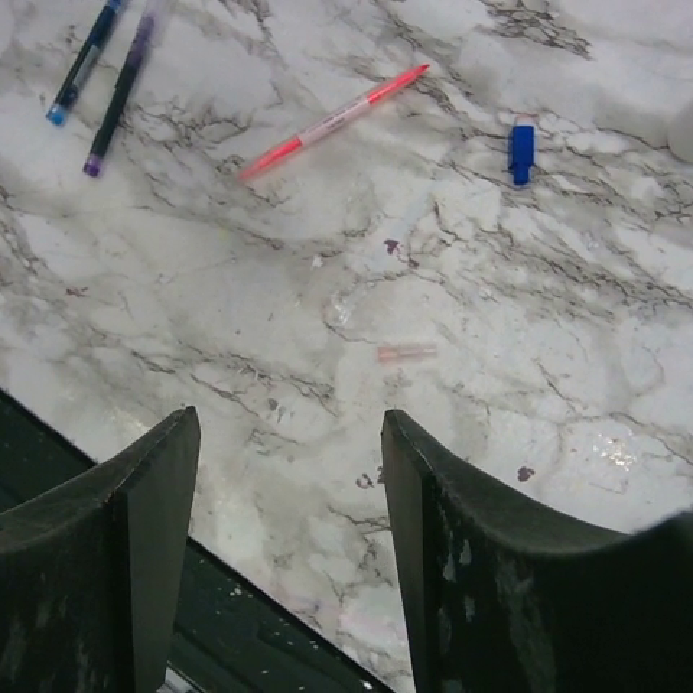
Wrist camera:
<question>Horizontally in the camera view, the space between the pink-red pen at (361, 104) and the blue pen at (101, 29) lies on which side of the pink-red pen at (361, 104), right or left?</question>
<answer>Left</answer>
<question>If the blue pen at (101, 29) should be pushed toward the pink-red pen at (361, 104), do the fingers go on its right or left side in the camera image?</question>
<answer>Left</answer>
